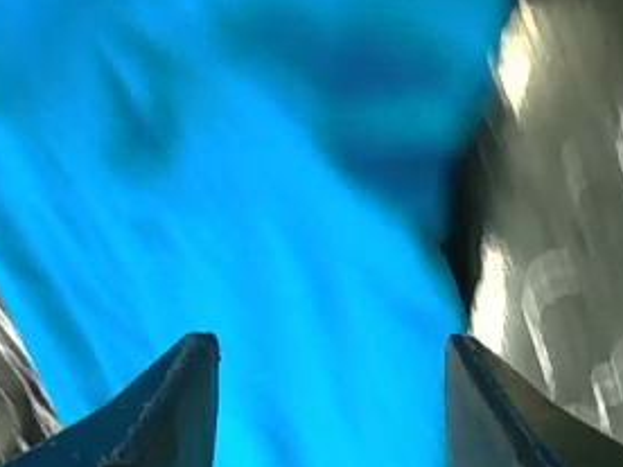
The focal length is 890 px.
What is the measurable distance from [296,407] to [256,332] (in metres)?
0.031

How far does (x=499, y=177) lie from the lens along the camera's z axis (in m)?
0.190

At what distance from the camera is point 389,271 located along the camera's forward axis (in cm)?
21.7

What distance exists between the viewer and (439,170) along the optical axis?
189mm

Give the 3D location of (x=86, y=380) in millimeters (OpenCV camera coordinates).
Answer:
(-91, 60, 362)

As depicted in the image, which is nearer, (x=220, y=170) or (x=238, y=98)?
(x=238, y=98)

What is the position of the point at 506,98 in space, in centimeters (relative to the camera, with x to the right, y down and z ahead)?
(3.9, -2.7, 17.7)

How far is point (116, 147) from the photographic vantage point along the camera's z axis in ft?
0.816

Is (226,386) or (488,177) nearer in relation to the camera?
(488,177)

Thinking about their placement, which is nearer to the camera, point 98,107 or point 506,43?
point 506,43

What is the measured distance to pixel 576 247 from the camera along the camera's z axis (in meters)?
0.190

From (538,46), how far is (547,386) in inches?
3.73

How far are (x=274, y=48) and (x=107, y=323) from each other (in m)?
0.170

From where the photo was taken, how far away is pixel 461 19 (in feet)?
0.528

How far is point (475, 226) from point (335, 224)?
0.034m

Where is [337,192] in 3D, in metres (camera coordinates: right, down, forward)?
(0.006, -0.009, 0.207)

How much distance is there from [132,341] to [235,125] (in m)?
0.134

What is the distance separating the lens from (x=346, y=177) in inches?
7.71

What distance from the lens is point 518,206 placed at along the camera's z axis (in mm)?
193

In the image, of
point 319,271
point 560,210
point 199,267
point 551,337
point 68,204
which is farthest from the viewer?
point 68,204

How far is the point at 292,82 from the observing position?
0.183m

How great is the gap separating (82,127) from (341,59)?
0.103 m

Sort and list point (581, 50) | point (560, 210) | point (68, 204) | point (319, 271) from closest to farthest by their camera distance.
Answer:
point (581, 50) < point (560, 210) < point (319, 271) < point (68, 204)
